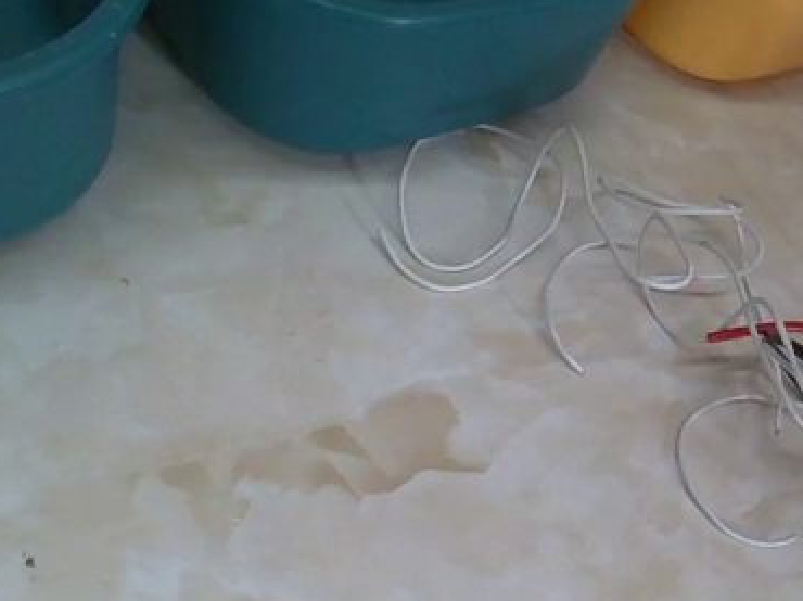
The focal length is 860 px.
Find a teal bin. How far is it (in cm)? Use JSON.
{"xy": [352, 22], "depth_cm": 19.4}
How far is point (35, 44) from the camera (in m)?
0.23
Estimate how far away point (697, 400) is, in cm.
26.6
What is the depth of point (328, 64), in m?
0.21
